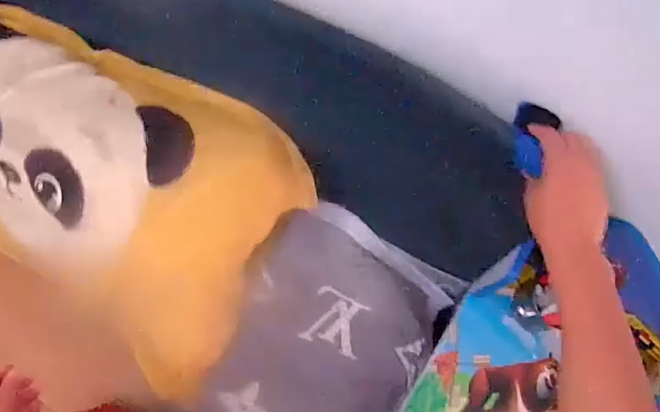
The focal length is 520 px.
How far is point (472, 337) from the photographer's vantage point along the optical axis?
0.754 m

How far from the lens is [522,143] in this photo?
1.773ft

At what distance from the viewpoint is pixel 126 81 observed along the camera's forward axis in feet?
2.308

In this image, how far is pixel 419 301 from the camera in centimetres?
83.6

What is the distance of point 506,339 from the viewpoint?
75.7 centimetres

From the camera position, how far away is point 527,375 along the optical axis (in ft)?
2.455
